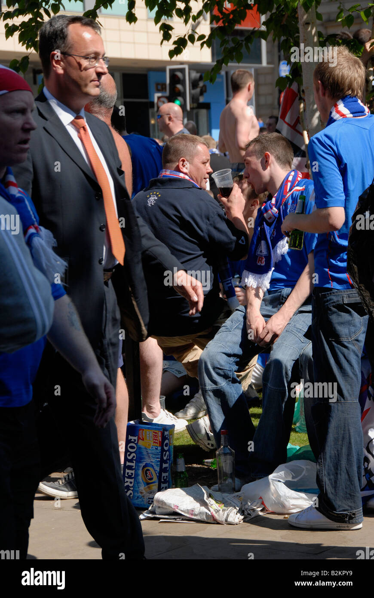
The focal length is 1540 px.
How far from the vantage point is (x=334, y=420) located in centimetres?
762

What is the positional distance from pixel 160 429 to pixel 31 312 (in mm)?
4842

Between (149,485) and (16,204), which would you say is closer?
(16,204)

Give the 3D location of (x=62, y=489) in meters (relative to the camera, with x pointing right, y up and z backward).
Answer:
(-0.75, -1.15, -9.25)

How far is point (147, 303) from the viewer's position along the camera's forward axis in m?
6.23

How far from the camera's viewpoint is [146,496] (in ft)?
29.2

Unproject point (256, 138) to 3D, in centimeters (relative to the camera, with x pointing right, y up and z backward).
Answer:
(46, 106, -1014)

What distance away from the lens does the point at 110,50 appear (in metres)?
56.8

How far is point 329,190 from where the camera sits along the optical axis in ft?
24.3

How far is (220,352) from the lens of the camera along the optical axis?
30.3ft

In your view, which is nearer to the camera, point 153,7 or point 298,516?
point 298,516

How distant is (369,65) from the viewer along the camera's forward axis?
13.9m

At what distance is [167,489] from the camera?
8.88 m

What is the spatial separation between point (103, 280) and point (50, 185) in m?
0.48

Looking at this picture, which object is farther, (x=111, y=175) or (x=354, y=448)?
(x=354, y=448)

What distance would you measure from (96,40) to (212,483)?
448cm

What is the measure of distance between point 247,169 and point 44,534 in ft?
10.5

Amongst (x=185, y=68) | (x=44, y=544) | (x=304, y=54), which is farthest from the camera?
(x=185, y=68)

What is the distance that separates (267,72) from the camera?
66.5m

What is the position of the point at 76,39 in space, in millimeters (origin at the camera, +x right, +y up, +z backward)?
(-409, 958, -5676)

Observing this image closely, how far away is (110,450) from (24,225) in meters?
1.32

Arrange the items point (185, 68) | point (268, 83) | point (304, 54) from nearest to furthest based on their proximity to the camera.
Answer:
point (304, 54), point (185, 68), point (268, 83)

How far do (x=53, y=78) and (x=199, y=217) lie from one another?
14.6ft
